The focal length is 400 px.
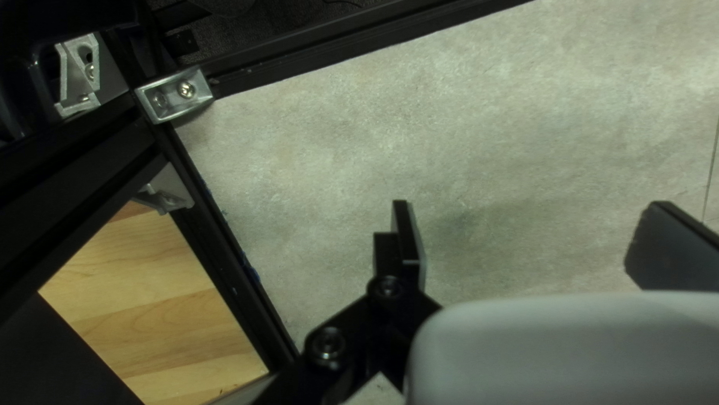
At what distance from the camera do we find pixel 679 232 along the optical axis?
0.128m

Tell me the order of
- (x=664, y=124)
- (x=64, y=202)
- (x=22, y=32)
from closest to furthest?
(x=64, y=202)
(x=22, y=32)
(x=664, y=124)

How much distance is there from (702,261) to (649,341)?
0.071 metres

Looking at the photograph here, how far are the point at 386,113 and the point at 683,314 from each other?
175 millimetres

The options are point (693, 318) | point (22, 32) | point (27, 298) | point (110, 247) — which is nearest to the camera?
point (693, 318)

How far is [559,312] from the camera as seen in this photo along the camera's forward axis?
7.8 centimetres

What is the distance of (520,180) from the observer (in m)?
0.253

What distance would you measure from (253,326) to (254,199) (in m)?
0.096

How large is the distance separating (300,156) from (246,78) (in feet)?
0.174

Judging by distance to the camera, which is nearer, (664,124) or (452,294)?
(664,124)

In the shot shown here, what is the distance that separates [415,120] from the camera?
9.11 inches

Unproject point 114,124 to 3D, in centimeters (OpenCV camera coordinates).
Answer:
(-11.5, -3.7, 18.7)

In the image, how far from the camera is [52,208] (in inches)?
5.57

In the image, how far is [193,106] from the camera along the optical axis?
0.708ft

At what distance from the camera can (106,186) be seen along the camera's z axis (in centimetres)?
17.2

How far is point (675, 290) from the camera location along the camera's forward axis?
0.127 metres

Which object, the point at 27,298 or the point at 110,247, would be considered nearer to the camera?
the point at 27,298

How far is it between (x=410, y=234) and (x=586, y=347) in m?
0.061

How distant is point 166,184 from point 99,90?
0.178ft

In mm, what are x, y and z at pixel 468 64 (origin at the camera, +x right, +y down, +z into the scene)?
(58, -75, 216)

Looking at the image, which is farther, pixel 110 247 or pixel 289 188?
pixel 110 247

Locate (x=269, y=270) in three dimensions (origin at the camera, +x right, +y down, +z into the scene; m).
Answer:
(-0.064, 0.048, 0.284)

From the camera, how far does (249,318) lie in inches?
11.11
